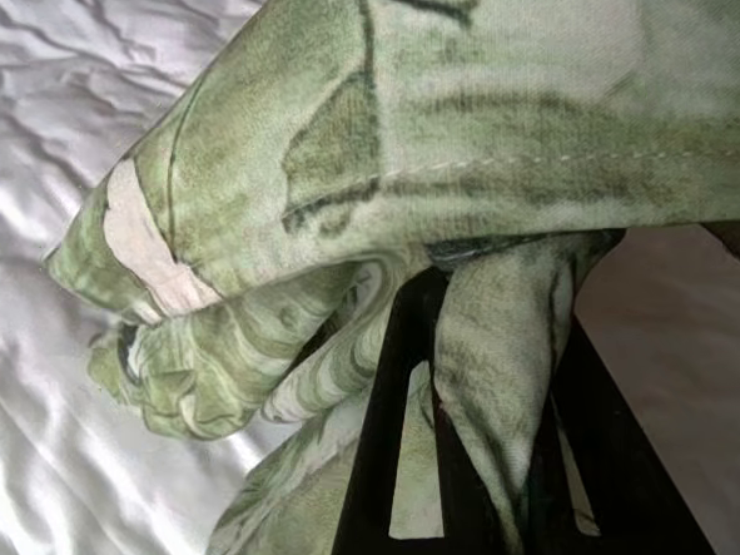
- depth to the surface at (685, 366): 0.634 metres
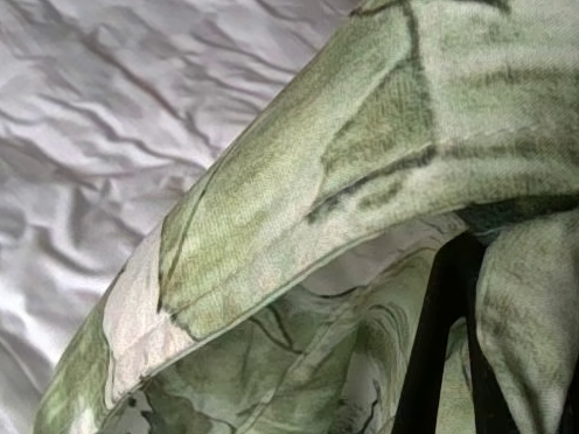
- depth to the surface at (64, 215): 0.712 metres
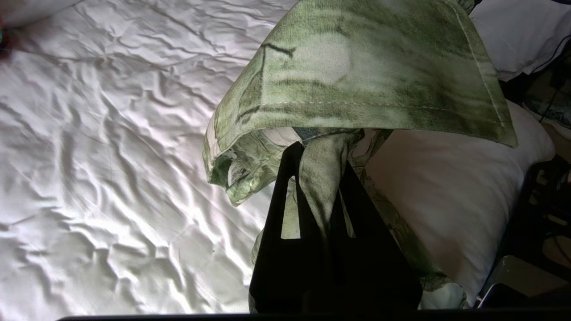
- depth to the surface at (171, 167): 0.517 metres
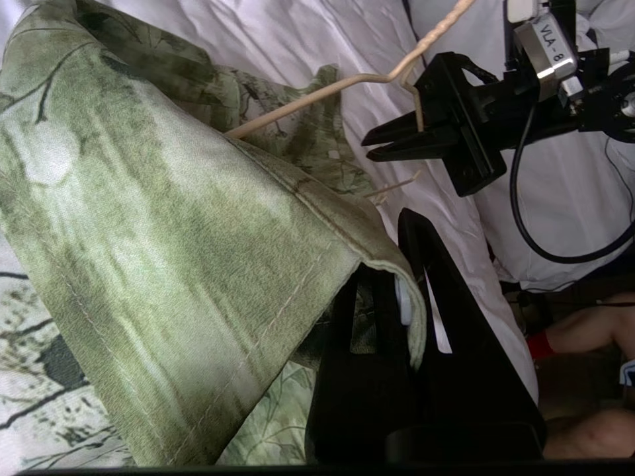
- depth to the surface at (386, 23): 0.611 metres
